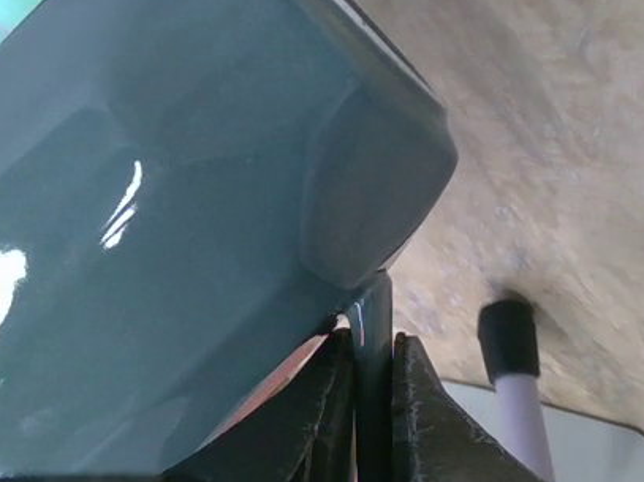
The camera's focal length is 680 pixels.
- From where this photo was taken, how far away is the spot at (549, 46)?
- 6.1 inches.
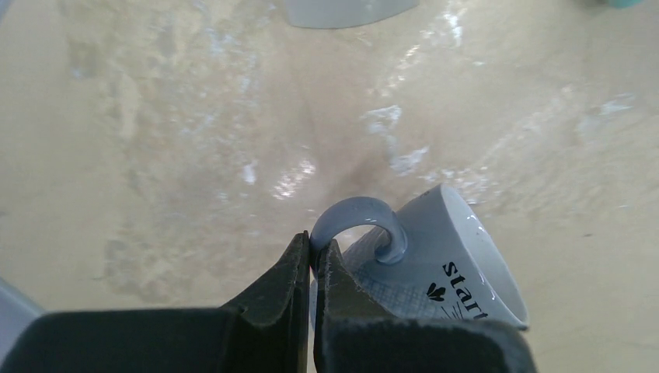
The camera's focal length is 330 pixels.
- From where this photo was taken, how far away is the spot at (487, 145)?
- 10.1 inches.
